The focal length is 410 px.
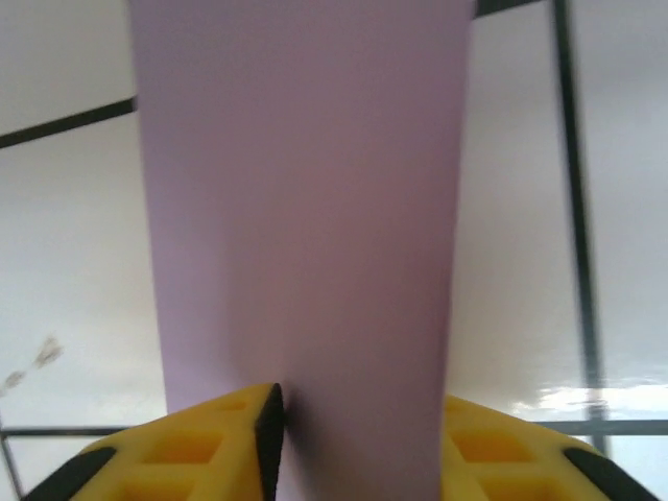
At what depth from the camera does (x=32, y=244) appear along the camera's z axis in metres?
0.133

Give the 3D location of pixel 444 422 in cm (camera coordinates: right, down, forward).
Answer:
(2.0, 3.0, 7.2)

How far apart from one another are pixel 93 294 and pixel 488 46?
0.430 ft

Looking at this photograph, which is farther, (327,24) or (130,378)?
(130,378)

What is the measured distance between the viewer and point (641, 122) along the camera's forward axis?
0.278ft

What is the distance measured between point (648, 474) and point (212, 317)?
0.118 m

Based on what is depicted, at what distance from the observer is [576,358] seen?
3.83 inches

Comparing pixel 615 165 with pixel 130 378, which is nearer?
pixel 615 165

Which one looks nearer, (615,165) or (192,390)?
(615,165)

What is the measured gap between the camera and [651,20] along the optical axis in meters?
0.081

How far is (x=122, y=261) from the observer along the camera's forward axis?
0.410 ft

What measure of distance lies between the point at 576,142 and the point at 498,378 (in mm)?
58

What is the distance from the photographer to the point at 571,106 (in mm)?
87

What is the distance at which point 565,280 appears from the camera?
0.310ft

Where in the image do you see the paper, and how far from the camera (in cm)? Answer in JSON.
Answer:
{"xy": [303, 209], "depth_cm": 10.5}

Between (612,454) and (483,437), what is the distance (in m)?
0.055

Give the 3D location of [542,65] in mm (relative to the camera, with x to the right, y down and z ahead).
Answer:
(45, -40, 87)

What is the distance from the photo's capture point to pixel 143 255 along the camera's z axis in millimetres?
122
